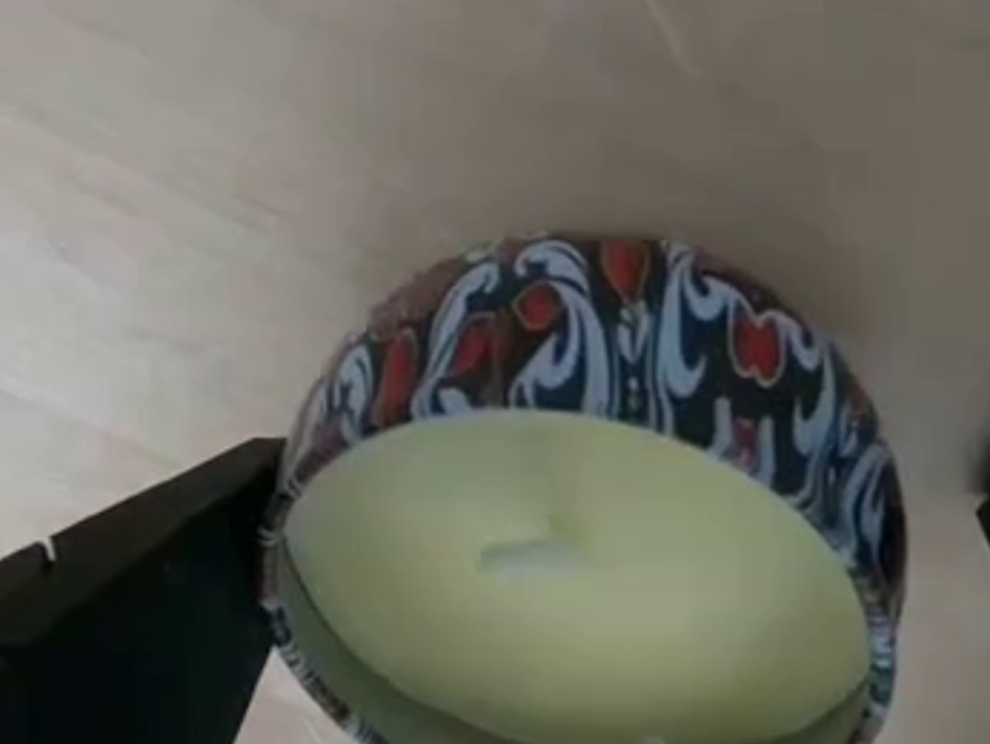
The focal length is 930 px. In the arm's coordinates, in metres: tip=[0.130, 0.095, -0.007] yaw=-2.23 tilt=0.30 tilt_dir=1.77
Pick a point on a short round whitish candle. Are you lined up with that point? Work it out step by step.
Short round whitish candle: pixel (585, 522)
Going straight down, the gripper lands at: (646, 464)
Error right in the image ≈ -0.003 m
Error up in the image ≈ 0.012 m, ignoring height (the point only appears below the landing spot because of the viewpoint)
Image right, in the arm's axes = (cos(yaw), sin(yaw)) = (cos(-2.23), sin(-2.23)) = (-0.612, -0.790)
Image up, in the arm's axes = (-sin(yaw), cos(yaw)) = (0.790, -0.612)
Move = error right · image right + error up · image up = -0.003 · (-0.612, -0.790) + 0.012 · (0.790, -0.612) = (0.011, -0.005) m
Target = tip + move = (0.130, 0.095) + (0.011, -0.005) = (0.141, 0.090) m
Length of the move = √(0.011² + (-0.005)²) = 0.012 m
Lined up (within 0.02 m)? 0.012 < 0.02, so yes
